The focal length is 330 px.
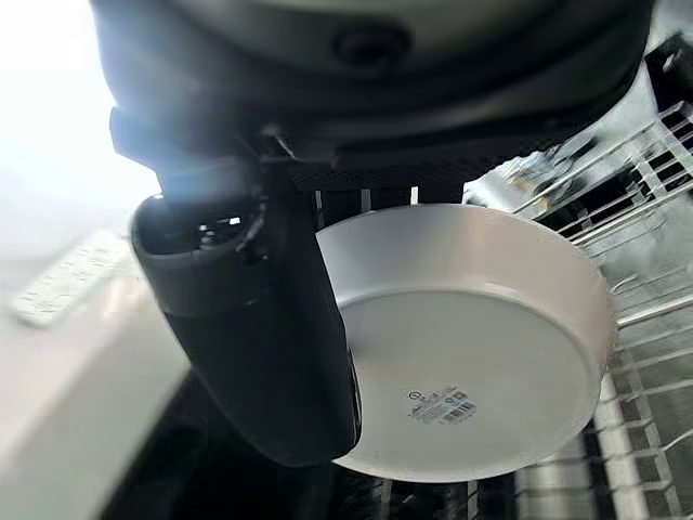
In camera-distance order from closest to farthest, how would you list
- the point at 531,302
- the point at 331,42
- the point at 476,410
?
the point at 331,42 < the point at 531,302 < the point at 476,410

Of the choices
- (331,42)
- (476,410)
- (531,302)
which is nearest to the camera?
(331,42)

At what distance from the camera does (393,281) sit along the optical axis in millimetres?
86

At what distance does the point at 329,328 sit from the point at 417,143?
0.040 metres

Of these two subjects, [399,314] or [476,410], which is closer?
[399,314]

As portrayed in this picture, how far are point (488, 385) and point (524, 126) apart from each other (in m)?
0.090

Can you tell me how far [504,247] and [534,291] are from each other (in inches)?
0.55

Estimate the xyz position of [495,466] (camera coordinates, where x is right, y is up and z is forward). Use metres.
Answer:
(0.072, -0.094, 0.157)

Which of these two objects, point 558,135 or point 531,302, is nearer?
point 558,135

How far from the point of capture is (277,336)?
57 mm

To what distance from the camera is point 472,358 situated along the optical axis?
102 mm

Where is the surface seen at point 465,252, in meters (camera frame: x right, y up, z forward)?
(0.032, 0.005, 0.087)

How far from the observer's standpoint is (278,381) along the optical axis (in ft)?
0.211

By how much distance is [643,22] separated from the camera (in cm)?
4.5

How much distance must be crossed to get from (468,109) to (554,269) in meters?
0.064

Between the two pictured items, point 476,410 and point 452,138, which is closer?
point 452,138

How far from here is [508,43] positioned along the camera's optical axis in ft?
0.138

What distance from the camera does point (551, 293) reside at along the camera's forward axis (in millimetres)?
88

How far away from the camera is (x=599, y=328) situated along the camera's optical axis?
0.100m

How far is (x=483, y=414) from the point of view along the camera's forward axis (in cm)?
13.0

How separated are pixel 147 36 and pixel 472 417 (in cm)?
14.8

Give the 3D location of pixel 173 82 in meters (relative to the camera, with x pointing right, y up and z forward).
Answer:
(-0.024, 0.026, 0.045)

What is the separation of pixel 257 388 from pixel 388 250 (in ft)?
0.157
